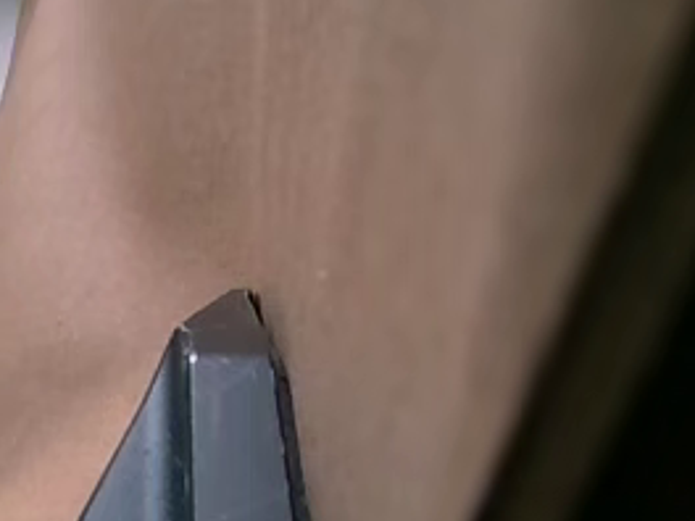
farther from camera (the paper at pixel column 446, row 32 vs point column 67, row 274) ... point column 67, row 274
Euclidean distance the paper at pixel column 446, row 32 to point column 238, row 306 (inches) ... 1.3
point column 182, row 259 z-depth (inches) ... 4.6
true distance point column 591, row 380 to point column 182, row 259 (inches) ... 2.2
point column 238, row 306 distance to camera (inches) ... 3.8
